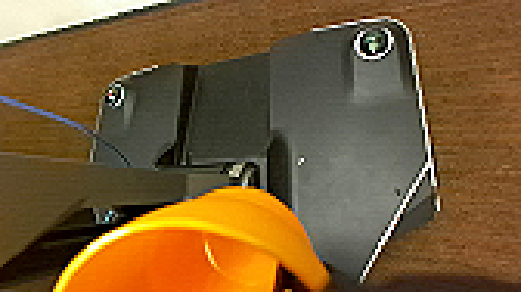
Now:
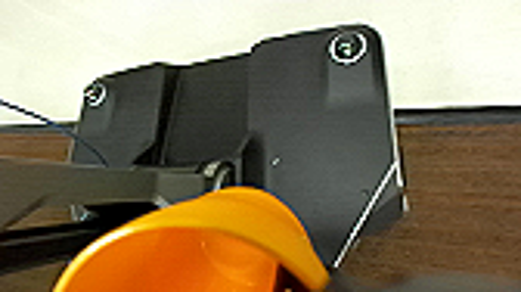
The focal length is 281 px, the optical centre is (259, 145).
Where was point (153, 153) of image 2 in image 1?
[175, 153]
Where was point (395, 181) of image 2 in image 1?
[429, 180]
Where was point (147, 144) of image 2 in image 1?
[168, 144]
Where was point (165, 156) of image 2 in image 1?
[187, 156]
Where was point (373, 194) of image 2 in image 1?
[407, 192]
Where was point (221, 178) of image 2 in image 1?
[247, 178]
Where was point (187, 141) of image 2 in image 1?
[208, 141]
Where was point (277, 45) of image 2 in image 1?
[298, 43]
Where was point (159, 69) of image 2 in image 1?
[178, 70]
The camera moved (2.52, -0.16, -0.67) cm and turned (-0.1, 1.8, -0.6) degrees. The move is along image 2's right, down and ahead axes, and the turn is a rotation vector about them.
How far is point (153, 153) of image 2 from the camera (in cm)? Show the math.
In image 1: (175, 153)
Lens distortion: small
Without the rotation = (175, 153) rotated by (0.1, -1.8, 0.6) degrees = (165, 152)
Parallax in x = 165 − 153 = 12 px
Pixels from centre = 165 − 259 = -94 px
Depth = (focal length × move right − pixels from centre × move ahead) ÷ parallax = (281 × 2.52 − (-94) × (-0.67)) ÷ 12 = (708.12 − 62.98) ÷ 12 = 645.14 ÷ 12 = 53.8 cm
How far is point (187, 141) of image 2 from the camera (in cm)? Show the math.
In image 1: (208, 141)
Lens distortion: small
Without the rotation = (208, 141) rotated by (0.1, -1.8, 0.6) degrees = (199, 140)
Parallax in x = 199 − 187 = 12 px
Pixels from centre = 199 − 259 = -60 px
Depth = (focal length × move right − pixels from centre × move ahead) ÷ parallax = (281 × 2.52 − (-60) × (-0.67)) ÷ 12 = (708.12 − 40.2) ÷ 12 = 667.92 ÷ 12 = 55.7 cm
